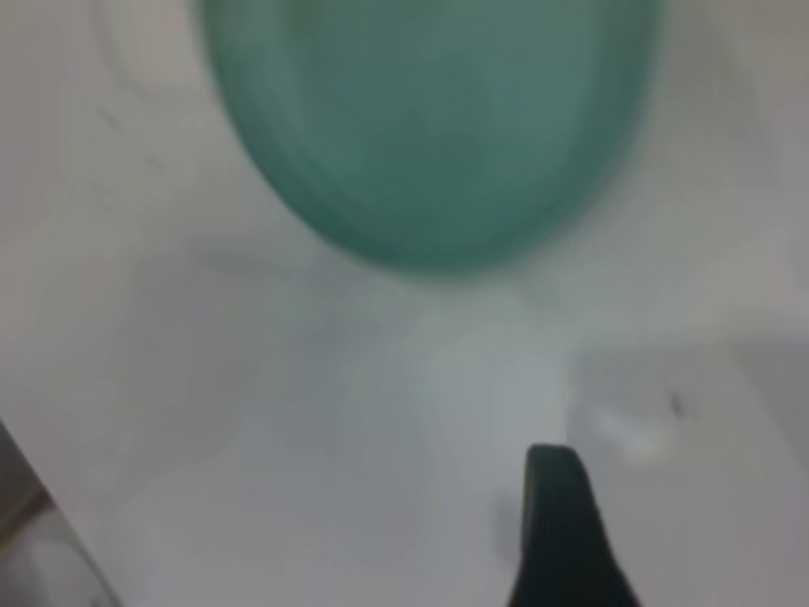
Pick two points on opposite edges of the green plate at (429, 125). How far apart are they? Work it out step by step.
Physical span ≈ 17.0 cm
Edges: (238, 136), (628, 136)
Span in pixels = 628 - 238 = 390 px
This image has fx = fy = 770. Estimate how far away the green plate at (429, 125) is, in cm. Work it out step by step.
Distance = focal length × physical span / span in pixels = 770 × 17.0 / 390 = 33.6 cm
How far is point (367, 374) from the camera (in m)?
0.329
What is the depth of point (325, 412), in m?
0.331
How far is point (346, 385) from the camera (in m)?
0.331
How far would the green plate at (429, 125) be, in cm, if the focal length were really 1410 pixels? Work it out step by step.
Distance = focal length × physical span / span in pixels = 1410 × 17.0 / 390 = 61.5 cm
